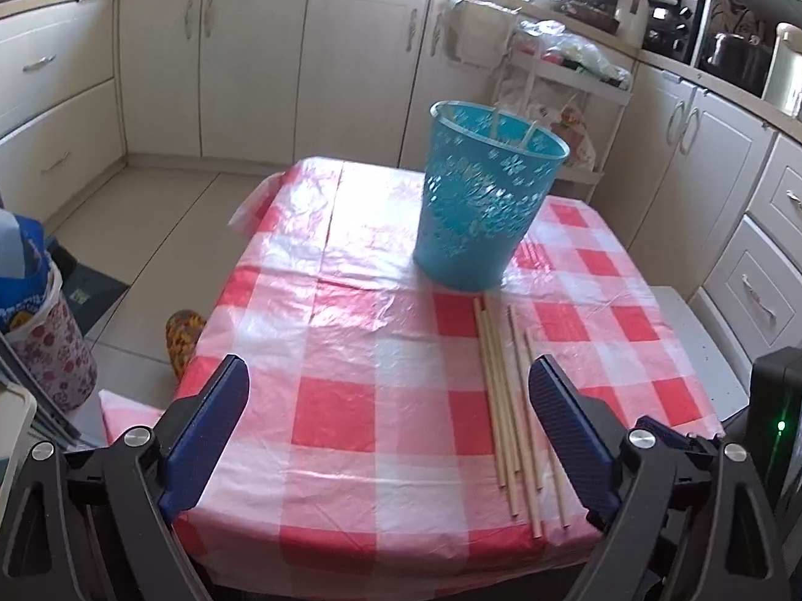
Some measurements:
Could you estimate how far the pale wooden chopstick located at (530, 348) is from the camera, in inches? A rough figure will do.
13
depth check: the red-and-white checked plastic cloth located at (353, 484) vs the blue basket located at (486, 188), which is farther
blue basket
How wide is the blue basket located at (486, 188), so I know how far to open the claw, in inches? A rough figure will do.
4
